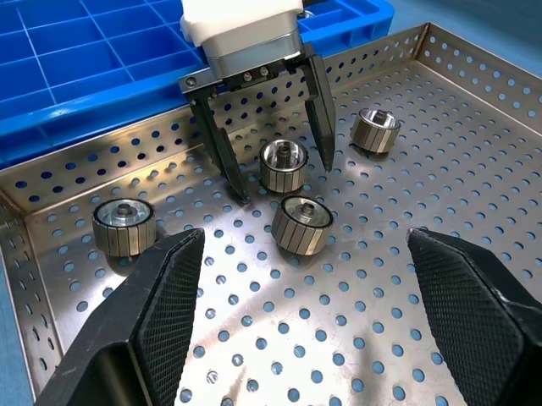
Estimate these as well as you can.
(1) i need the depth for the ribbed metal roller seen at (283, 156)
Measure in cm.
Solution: Around 23.1cm.
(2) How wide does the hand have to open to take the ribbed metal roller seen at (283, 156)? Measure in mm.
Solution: Somewhere near 32mm.
